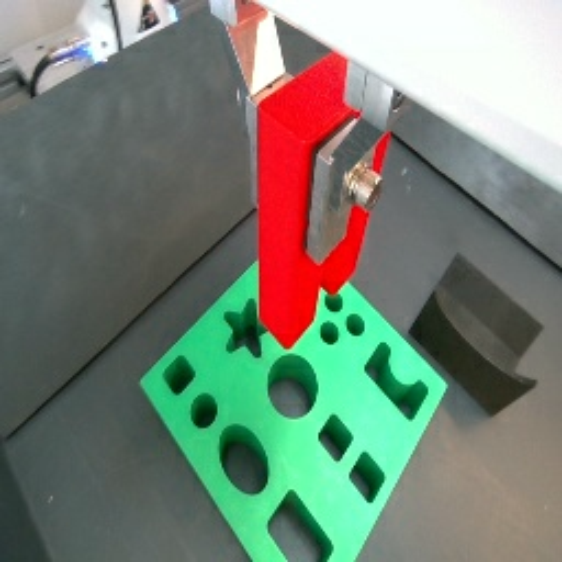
Camera-to-curved notch at pixel 484,330 range? Reply in plain English.
Answer:
Roughly 44.4 cm.
closest to cam between the point at 110,240 and the point at 203,161? Reply in plain English.
Answer:
The point at 110,240 sits closer.
farther from camera: the point at 332,163 or the point at 205,170? Reply in plain English.
Answer:
The point at 205,170 is farther.
I need to know: is the point at 51,499 nearer the camera than the point at 383,235 is?
Answer:
Yes
Compute the depth of the point at 93,93 in camera coordinates. Reply in plain English.
Answer:
It's 61.8 cm away.
Tell me the distance between the curved notch at pixel 484,330 and the point at 332,163. Reply in plain English.
Answer:
Best guess: 42.5 cm.
Judging from the image, how far is the point at 205,170 from the point at 93,93? Reply in plain English.
Answer:
Best guess: 26.0 cm.
